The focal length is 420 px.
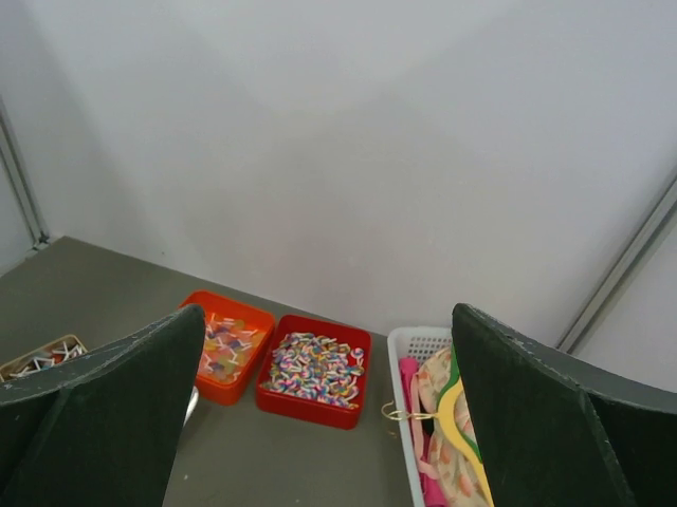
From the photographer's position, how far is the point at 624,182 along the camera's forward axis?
23.51 inches

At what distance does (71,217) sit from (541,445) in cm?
111.6

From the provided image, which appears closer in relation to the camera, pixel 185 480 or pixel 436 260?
pixel 185 480

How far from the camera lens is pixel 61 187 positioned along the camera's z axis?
924mm

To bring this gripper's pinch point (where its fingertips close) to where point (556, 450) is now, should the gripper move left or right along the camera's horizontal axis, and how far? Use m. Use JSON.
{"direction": "right", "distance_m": 0.047}

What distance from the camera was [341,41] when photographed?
601 millimetres

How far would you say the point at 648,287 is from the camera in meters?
0.583

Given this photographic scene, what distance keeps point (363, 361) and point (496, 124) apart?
0.490 metres

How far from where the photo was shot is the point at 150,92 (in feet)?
2.396

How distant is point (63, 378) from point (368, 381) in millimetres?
750

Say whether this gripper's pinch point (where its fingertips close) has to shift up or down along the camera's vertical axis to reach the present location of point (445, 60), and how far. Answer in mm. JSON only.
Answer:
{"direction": "up", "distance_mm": 296}

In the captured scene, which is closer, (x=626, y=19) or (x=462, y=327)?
(x=462, y=327)

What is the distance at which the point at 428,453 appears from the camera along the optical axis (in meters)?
0.612

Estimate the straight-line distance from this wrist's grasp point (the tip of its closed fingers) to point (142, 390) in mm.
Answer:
67

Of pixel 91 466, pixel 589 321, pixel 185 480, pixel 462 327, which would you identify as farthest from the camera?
pixel 589 321

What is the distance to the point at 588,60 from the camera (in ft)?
1.749

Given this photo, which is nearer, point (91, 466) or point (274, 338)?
point (91, 466)

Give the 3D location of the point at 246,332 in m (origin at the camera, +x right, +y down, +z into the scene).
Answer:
(-0.184, 0.151, 0.835)

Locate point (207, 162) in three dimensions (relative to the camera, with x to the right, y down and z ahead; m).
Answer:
(-0.245, -0.179, 0.778)

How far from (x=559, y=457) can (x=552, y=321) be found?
0.770 metres

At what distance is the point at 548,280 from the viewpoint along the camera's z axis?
0.717 metres

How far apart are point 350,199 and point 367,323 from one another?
0.293 meters

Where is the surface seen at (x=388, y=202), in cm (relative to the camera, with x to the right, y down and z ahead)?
(8.7, -9.5, 72.0)

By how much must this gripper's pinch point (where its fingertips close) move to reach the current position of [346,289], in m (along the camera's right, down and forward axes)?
(0.020, 0.047, 0.706)

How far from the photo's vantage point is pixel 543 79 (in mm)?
558

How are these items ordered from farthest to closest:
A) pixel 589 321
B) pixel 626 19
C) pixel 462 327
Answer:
pixel 589 321 > pixel 626 19 > pixel 462 327

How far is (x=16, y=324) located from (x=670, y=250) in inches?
43.30
